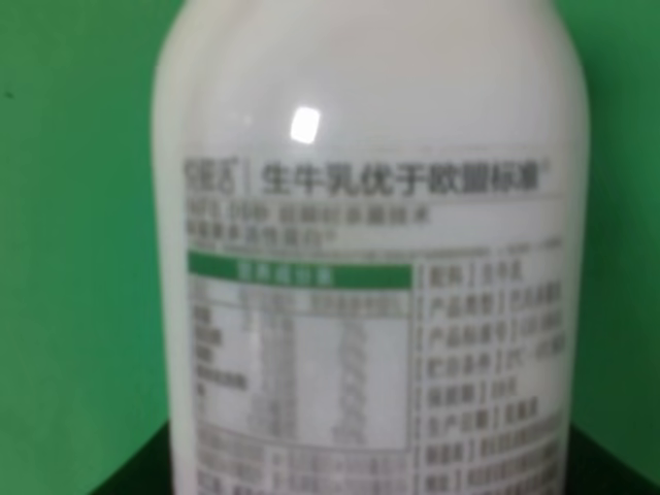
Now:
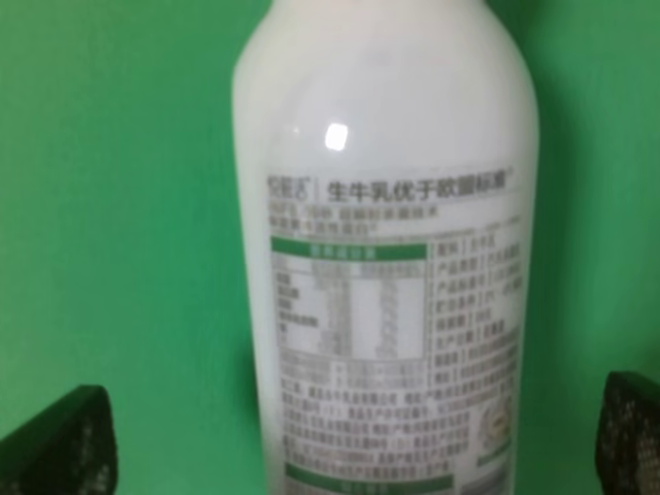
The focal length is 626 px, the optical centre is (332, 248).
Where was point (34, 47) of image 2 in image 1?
[104, 112]
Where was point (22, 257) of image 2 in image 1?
[76, 275]
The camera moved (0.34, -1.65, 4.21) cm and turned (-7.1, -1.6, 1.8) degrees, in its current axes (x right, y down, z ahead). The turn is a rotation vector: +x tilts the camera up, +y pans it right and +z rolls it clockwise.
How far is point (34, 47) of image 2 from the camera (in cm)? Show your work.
Match in image 1: (104, 112)
Lens distortion: small
Without the rotation = (104, 112) rotated by (7.1, 1.6, -1.8) degrees = (111, 37)
Disparity in x = 111 - 34 = 77 px
Pixels from centre = 111 - 332 = -221 px
Depth = (focal length * move right - pixels from centre * move ahead) / disparity = (626 * 0.34 - (-221) * 4.21) / 77 = (212.84 - (-930.41)) / 77 = 1143.25 / 77 = 14.8 cm
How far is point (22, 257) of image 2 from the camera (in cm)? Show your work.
Match in image 1: (76, 275)
Lens distortion: small
Without the rotation = (76, 275) rotated by (7.1, 1.6, -1.8) degrees = (96, 205)
Disparity in x = 96 - 22 = 74 px
Pixels from centre = 96 - 332 = -236 px
Depth = (focal length * move right - pixels from centre * move ahead) / disparity = (626 * 0.34 - (-236) * 4.21) / 74 = (212.84 - (-993.56)) / 74 = 1206.4 / 74 = 16.3 cm
